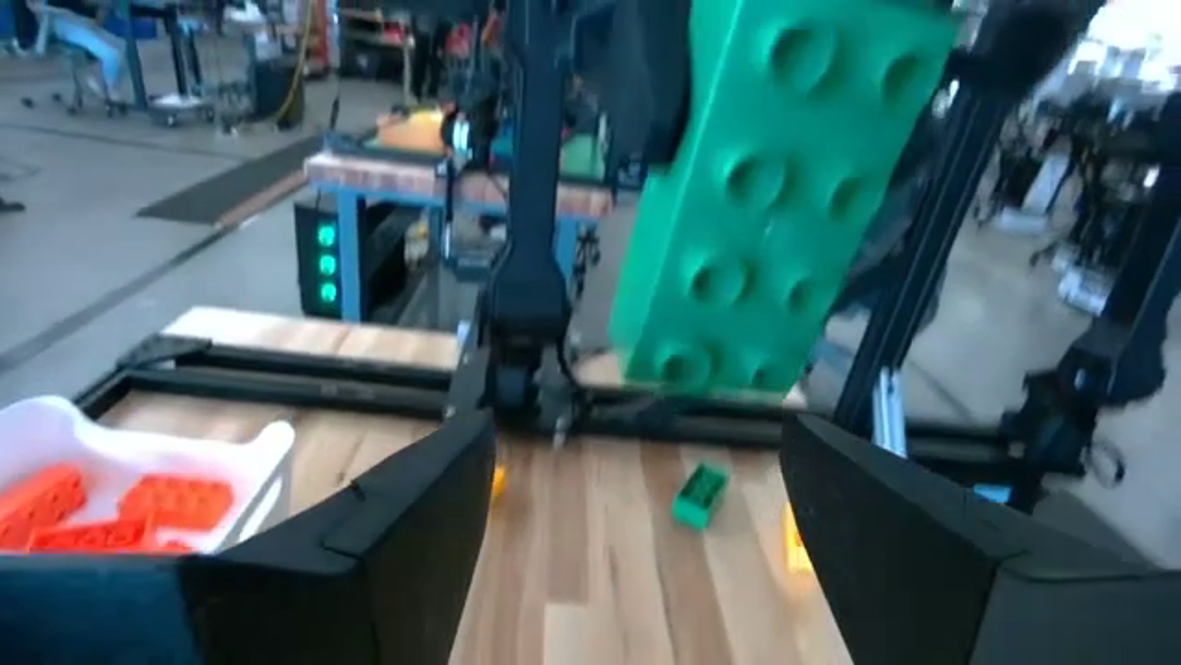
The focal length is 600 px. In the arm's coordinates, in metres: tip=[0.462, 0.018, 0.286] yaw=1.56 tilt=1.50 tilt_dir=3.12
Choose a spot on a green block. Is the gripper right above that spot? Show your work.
Green block: at (698, 497)
Going straight down, the gripper lands: below the image
Error right in the image ≈ 0.113 m
Error up in the image ≈ 0.330 m
Image right, in the arm's axes = (cos(yaw), sin(yaw)) = (cos(1.56), sin(1.56)) = (0.011, 1.000)
Image up, in the arm's axes = (-sin(yaw), cos(yaw)) = (-1.000, 0.011)
Move = error right × image right + error up × image up = 0.113 × (0.011, 1.000) + 0.330 × (-1.000, 0.011) = (-0.329, 0.117) m
Goal = tip + move = (0.462, 0.018) + (-0.329, 0.117) = (0.133, 0.135) m
Length of the move = √((-0.329)² + 0.117²) = 0.349 m
Lined up (within 0.02 m)? 0.349 ≥ 0.02, so no
